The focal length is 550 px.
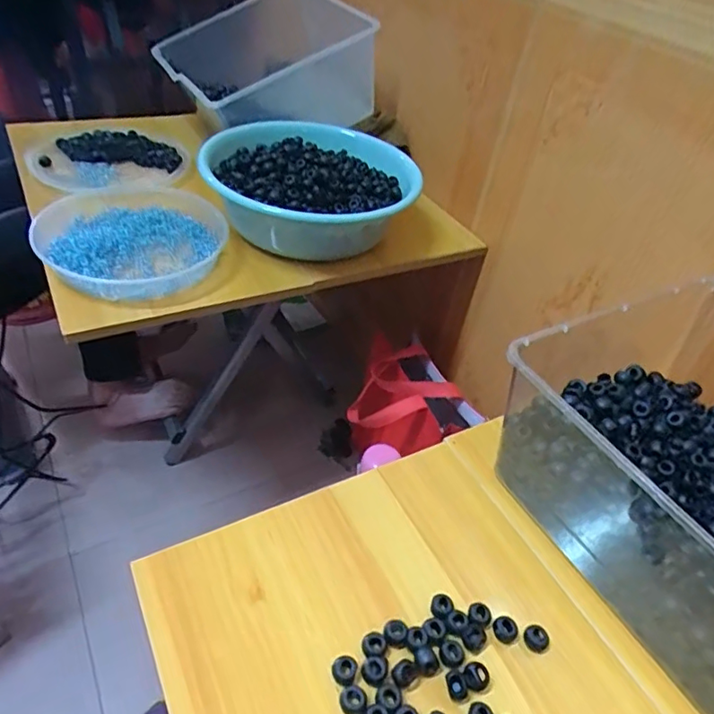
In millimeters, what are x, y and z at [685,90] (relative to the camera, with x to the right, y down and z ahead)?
(321, -261, 539)

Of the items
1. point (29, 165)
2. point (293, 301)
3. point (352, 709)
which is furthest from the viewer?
point (293, 301)

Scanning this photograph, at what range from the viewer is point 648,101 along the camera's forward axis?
1.915 ft

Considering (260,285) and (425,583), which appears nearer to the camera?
(425,583)

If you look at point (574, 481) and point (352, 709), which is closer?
point (352, 709)

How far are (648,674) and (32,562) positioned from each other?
0.885 meters

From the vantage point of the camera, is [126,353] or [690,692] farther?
[126,353]

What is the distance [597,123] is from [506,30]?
7.12 inches

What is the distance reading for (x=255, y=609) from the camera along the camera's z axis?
1.333ft

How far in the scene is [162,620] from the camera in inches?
15.46

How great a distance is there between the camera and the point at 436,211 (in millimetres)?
801

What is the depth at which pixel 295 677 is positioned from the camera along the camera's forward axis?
375mm

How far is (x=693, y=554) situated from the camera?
0.448 m

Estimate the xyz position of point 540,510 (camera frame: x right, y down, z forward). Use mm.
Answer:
(157, 132, 472)

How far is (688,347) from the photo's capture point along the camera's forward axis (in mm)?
601

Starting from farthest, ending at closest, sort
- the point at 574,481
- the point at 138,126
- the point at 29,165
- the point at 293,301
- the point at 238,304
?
the point at 293,301 > the point at 138,126 > the point at 29,165 > the point at 238,304 > the point at 574,481

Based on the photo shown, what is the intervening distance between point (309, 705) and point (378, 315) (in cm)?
104.7

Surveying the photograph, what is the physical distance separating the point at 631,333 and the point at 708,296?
0.094m

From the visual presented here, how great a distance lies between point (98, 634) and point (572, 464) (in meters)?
0.772

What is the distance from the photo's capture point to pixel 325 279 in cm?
72.7

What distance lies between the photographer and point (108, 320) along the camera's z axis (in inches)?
24.12

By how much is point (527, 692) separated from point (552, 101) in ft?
2.067

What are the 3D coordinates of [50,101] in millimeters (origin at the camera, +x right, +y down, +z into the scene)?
(-1081, -900, 1946)
